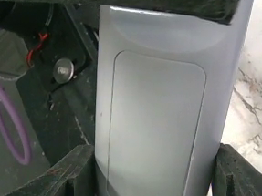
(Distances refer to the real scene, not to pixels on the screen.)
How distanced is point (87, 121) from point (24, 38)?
0.14 meters

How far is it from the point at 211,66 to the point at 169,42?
0.045 feet

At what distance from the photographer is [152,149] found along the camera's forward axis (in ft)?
0.38

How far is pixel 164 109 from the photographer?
0.353 ft

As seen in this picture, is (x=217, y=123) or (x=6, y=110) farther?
(x=6, y=110)

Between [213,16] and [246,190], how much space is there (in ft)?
0.15

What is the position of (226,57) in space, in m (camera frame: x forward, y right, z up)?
(0.099, 0.027, 0.011)

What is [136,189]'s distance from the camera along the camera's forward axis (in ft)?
0.41

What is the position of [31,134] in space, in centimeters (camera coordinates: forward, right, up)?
(45.6, -12.1, -4.5)

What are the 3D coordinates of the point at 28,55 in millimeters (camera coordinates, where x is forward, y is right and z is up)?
(465, -127, 53)

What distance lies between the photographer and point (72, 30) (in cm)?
43.2

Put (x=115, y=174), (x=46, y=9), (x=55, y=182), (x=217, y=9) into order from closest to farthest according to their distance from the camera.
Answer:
(x=217, y=9), (x=55, y=182), (x=115, y=174), (x=46, y=9)

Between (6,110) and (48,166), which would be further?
(6,110)

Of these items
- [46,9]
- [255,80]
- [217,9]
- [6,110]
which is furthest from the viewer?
[6,110]

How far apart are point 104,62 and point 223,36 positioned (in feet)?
0.12

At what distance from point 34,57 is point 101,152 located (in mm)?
363

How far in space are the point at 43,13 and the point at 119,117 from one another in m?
0.35

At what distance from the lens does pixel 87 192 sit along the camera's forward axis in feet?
0.38

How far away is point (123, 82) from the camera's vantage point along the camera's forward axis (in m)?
0.11

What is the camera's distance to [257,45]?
32.0cm

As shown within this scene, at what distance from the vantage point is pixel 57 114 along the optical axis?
436 mm

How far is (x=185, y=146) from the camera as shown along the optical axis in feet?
0.37

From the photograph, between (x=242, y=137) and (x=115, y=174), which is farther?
(x=242, y=137)
